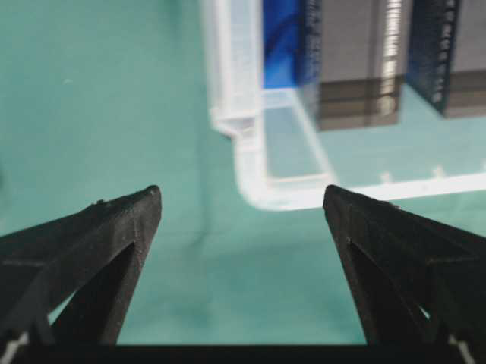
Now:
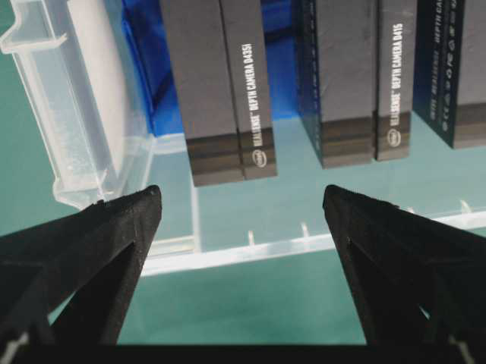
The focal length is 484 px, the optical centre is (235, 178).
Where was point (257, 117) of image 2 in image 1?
[394, 62]
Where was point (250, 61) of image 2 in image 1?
[398, 5]
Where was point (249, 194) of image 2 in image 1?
[368, 142]
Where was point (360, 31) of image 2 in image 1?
out of view
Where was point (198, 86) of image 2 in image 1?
[341, 29]
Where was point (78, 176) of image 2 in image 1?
[239, 103]
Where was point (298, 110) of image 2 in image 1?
hidden
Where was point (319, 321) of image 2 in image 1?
hidden
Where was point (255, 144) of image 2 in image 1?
[385, 90]
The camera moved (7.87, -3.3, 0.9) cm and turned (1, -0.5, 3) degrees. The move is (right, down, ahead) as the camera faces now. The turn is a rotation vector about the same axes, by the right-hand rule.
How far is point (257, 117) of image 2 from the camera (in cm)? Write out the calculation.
In image 1: (394, 62)
Lens distortion: small
Corrected for the turn = (394, 62) rotated by (-1, 0.5, -3) degrees = (392, 62)
Shift in x = 392 - 257 = 135 px
Pixels from centre = 392 - 235 = 157 px
Depth = (focal length * move right - pixels from centre * move ahead) / shift = (484 * 7.87 - 157 * 0.9) / 135 = (3809.08 - 141.3) / 135 = 3667.78 / 135 = 27.2 cm
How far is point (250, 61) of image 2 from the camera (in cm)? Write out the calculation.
In image 1: (398, 5)
Lens distortion: small
Corrected for the turn = (398, 5) rotated by (-1, 0.5, -3) degrees = (393, 6)
Shift in x = 393 - 250 = 143 px
Pixels from centre = 393 - 235 = 158 px
Depth = (focal length * move right - pixels from centre * move ahead) / shift = (484 * 7.87 - 158 * 0.9) / 143 = (3809.08 - 142.2) / 143 = 3666.88 / 143 = 25.6 cm
